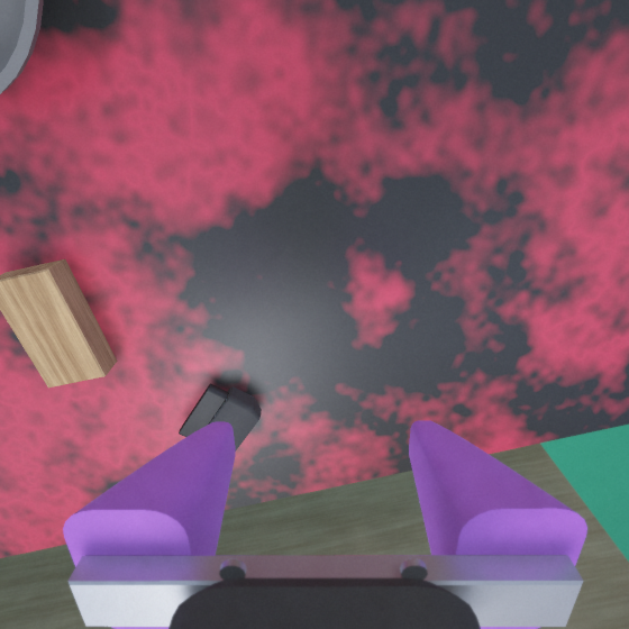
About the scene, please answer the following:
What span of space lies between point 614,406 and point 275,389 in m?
0.16

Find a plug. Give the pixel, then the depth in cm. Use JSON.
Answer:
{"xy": [224, 410], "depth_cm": 17.5}

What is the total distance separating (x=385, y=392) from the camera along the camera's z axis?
7.32 inches

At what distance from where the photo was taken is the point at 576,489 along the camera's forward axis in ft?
3.71

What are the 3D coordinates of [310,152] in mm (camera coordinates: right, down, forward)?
(-1, -57, 140)

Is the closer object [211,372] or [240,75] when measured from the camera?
[240,75]

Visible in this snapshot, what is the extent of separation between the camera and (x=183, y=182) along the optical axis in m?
0.14

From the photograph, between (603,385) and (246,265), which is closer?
(246,265)

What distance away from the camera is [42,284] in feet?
0.47

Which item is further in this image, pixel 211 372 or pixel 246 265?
pixel 211 372

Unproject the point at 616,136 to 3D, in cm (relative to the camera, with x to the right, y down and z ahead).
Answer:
(10.7, -6.3, 14.1)

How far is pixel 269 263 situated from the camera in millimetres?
157

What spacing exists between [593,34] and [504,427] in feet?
0.53

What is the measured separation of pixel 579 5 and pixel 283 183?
10.7 centimetres

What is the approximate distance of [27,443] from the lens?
19.2cm

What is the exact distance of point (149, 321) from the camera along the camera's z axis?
0.546 ft

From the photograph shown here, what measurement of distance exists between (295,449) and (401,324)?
84 millimetres

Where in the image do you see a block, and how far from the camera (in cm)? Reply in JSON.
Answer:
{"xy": [55, 324], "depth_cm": 15.2}

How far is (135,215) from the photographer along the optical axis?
0.15 metres
